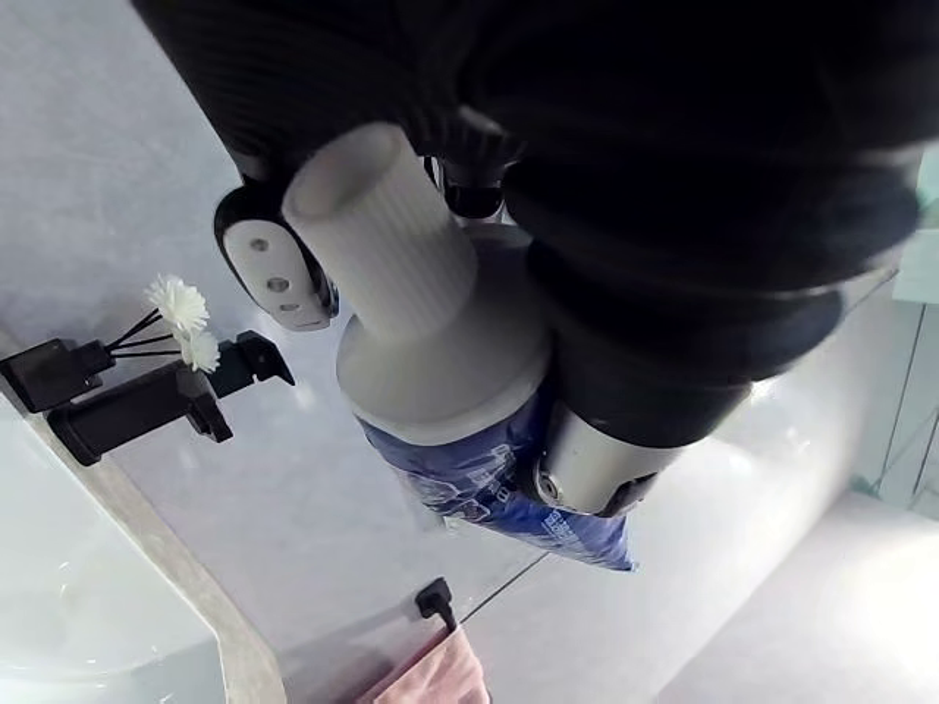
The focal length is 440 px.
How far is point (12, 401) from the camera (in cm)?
29.8
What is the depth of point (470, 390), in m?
0.081
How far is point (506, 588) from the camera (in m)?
0.815
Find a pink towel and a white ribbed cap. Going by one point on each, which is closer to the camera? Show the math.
Pink towel: pixel (445, 673), depth ≈ 73.6 cm
White ribbed cap: pixel (363, 204), depth ≈ 6.8 cm
Compare the depths: 6.8 < 73.6
Answer: white ribbed cap
